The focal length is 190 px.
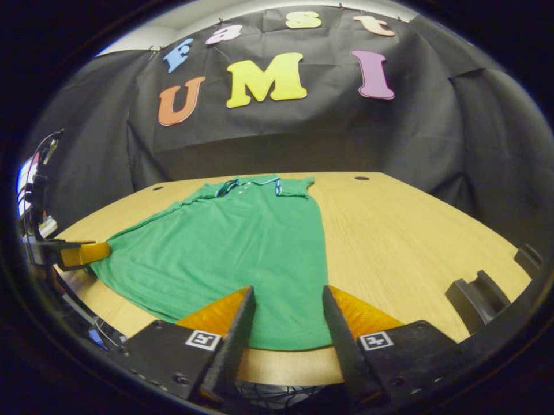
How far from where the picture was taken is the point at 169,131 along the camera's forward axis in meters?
0.76

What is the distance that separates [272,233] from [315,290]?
0.14m

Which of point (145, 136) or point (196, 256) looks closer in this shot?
point (196, 256)

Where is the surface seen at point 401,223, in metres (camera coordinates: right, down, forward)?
(0.230, 0.033, 0.285)

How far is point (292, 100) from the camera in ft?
2.05

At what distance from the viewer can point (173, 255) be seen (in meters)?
0.25

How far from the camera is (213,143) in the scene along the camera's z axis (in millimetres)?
743

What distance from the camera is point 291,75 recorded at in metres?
0.58

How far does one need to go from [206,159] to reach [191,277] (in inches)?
27.92

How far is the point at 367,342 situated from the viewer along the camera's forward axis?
0.06 meters

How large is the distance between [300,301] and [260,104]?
2.536 feet

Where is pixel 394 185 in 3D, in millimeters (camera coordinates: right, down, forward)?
(384, -87, 515)

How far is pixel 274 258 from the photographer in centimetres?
24.0

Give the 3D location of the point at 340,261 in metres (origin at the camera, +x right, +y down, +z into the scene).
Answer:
(0.081, 0.079, 0.217)

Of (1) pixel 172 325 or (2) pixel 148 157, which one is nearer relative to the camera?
(1) pixel 172 325

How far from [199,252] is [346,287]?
214mm

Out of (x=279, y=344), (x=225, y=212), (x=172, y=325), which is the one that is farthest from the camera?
(x=225, y=212)

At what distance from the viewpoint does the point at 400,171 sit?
0.64 metres

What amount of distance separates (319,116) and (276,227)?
571 millimetres

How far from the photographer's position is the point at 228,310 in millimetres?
105

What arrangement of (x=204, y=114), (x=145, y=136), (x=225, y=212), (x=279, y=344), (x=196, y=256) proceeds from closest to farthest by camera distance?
(x=279, y=344)
(x=196, y=256)
(x=225, y=212)
(x=204, y=114)
(x=145, y=136)

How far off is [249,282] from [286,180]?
474 millimetres

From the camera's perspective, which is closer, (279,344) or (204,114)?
(279,344)
